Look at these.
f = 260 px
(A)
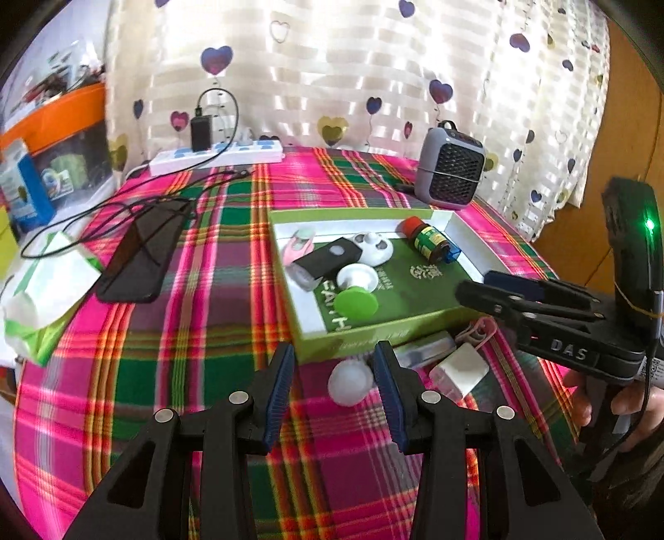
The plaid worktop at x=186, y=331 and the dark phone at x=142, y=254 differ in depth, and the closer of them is the plaid worktop.
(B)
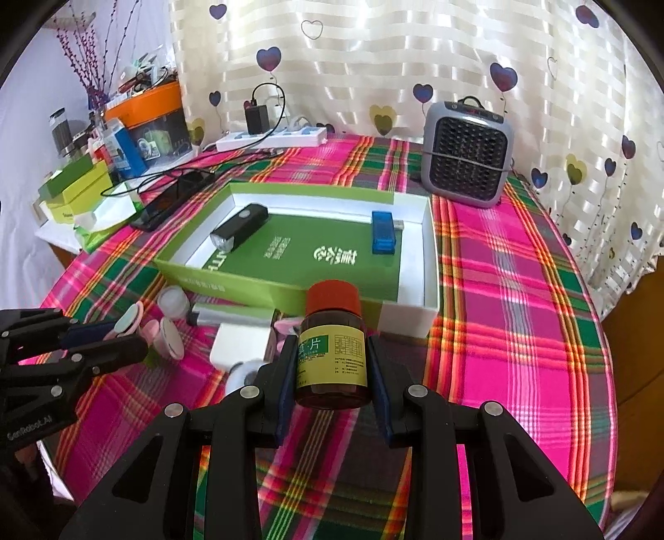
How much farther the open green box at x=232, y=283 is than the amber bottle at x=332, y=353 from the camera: 3.5 inches.
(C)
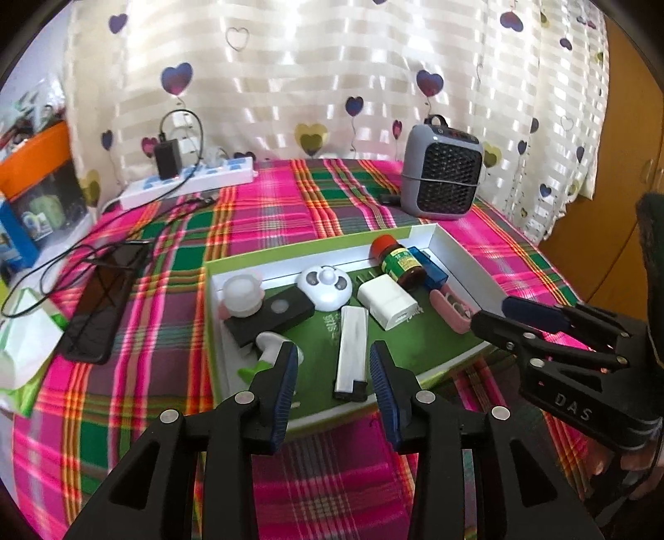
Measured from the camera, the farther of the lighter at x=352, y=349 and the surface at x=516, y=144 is the surface at x=516, y=144.
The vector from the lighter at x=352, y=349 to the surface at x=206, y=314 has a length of 4.1 inches.
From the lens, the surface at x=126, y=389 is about 5.5 inches away.
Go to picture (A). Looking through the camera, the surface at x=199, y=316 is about 7.2 inches away.
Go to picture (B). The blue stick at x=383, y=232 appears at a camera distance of 9.2 inches.
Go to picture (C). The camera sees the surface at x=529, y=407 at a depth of 5.8 inches.
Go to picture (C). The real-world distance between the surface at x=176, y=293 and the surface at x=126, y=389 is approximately 4.0 inches.
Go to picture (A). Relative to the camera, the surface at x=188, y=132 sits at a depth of 16.2 inches.
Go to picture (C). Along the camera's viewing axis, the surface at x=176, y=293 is 8.3 inches out.
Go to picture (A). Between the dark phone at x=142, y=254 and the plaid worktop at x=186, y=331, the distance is 4.4 inches.
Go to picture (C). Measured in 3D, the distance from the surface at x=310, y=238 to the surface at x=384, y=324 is 5.3 inches.
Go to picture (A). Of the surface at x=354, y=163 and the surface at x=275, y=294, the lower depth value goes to the surface at x=275, y=294.
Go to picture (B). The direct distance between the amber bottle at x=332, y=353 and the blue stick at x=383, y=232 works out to 6.5 inches.
